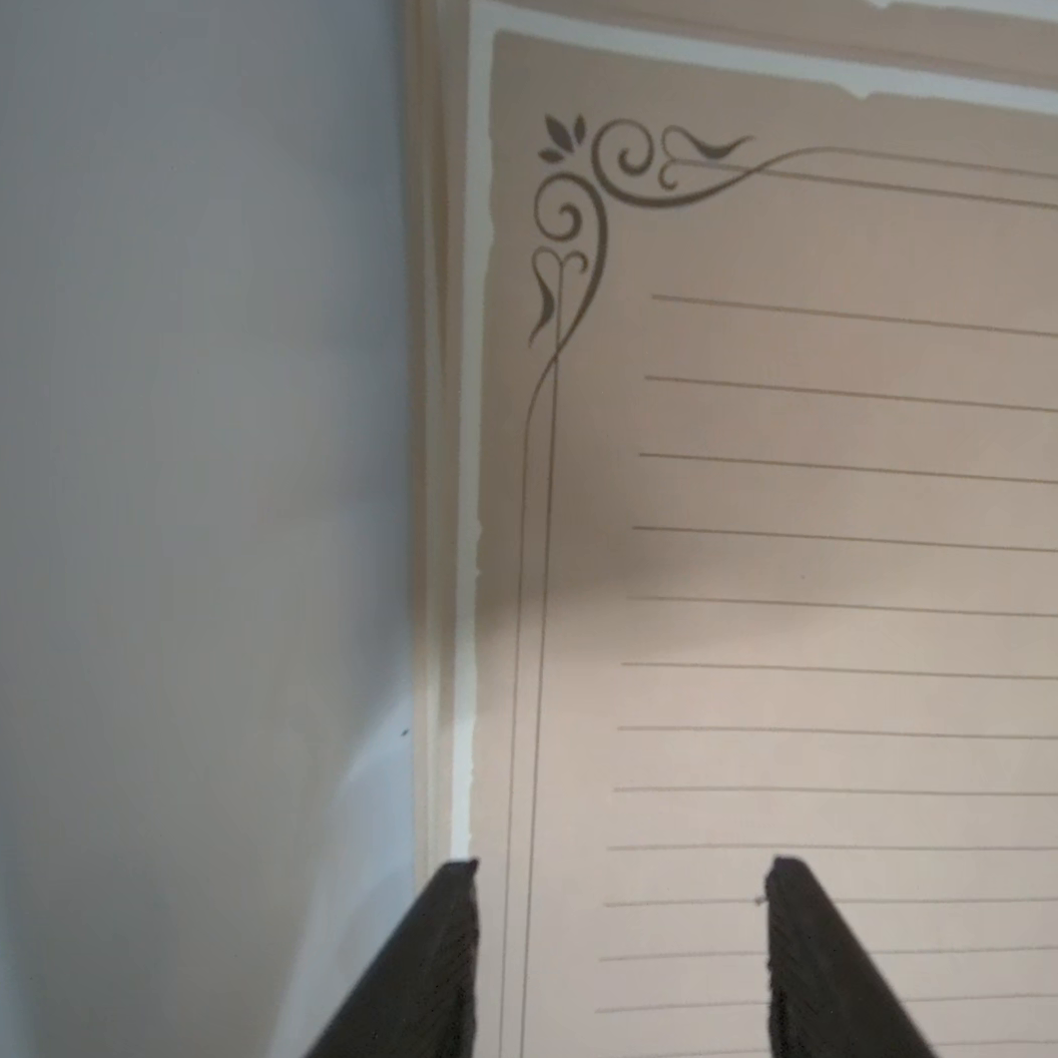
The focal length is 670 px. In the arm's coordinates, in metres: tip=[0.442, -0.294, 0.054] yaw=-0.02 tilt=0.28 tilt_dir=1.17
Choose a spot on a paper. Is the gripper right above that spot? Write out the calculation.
Paper: at (977, 402)
Going straight down, the gripper lands at: (603, 759)
Error right in the image ≈ 0.067 m
Error up in the image ≈ 0.061 m
Image right, in the arm's axes = (cos(yaw), sin(yaw)) = (cos(-0.02), sin(-0.02)) = (1.000, -0.020)
Image up, in the arm's axes = (-sin(yaw), cos(yaw)) = (0.020, 1.000)
Move = error right * image right + error up * image up = 0.067 * (1.000, -0.020) + 0.061 * (0.020, 1.000) = (0.068, 0.060) m
Goal = tip + move = (0.442, -0.294) + (0.068, 0.060) = (0.510, -0.234) m
Distance to move = sqrt(0.068^2 + 0.060^2) = 0.091 m
Lined up (within 0.02 m)? 0.091 >= 0.02, so no
